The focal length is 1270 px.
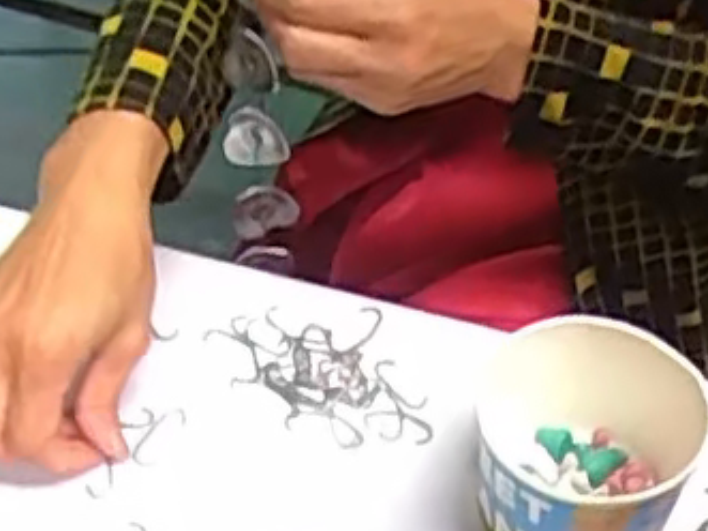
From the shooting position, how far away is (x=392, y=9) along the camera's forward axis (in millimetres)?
554

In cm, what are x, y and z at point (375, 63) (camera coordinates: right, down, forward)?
(1.0, -8.9, 56.0)

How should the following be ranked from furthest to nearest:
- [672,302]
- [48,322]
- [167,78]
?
[672,302] > [167,78] > [48,322]

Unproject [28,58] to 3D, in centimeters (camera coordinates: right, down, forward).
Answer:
(-56.2, -35.8, 225.1)

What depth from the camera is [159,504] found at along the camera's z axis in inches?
21.56

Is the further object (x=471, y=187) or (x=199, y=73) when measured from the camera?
(x=471, y=187)

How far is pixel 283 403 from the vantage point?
1.943 ft

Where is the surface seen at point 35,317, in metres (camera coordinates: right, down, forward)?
(-0.130, 0.022, 0.529)

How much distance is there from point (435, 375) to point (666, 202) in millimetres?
188

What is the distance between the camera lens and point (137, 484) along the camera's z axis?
0.557 meters

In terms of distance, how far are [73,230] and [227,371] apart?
10.9cm

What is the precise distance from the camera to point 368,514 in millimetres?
546

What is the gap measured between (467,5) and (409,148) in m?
0.221

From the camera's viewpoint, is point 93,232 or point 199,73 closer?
point 93,232

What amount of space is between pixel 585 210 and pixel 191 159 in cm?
23.0

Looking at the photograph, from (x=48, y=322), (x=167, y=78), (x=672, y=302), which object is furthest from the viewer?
(x=672, y=302)

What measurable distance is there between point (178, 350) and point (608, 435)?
8.21 inches

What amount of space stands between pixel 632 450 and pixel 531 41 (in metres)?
0.198

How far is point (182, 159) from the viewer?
0.615 meters

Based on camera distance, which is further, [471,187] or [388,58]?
[471,187]

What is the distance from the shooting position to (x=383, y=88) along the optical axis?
0.572m

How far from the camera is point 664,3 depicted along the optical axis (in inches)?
24.38

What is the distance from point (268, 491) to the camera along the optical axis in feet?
1.824
